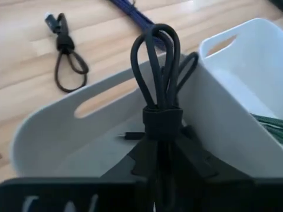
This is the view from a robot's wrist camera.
<question>What is the depth value of the black strap near (162, 117)? Answer in centimeters. No need to be exact.</question>
<answer>Looks like 9 centimetres.</answer>
<question>what depth is the spot at pixel (282, 166) at
Answer in centimeters. No need to be exact.</question>
<answer>Around 13 centimetres.</answer>
<question>How far from the spot at pixel (282, 166) is the black strap near (162, 117)? Answer in centimeters. No need to be exact.</question>
<answer>approx 11 centimetres</answer>
<question>I want to know how far the spot at pixel (104, 171) is from the spot at pixel (254, 48). Answer in centimeters. No need to be exact.</question>
<answer>Somewhere around 23 centimetres.</answer>
<question>Say how far the spot at pixel (131, 158) is from the spot at pixel (210, 104). Answer in centimeters. No need to be exact.</question>
<answer>About 11 centimetres, straight-line.</answer>
<question>For this image, determine the depth of the spot at pixel (104, 171). Answer in centimeters. No need to be exact.</question>
<answer>It's 17 centimetres away.</answer>
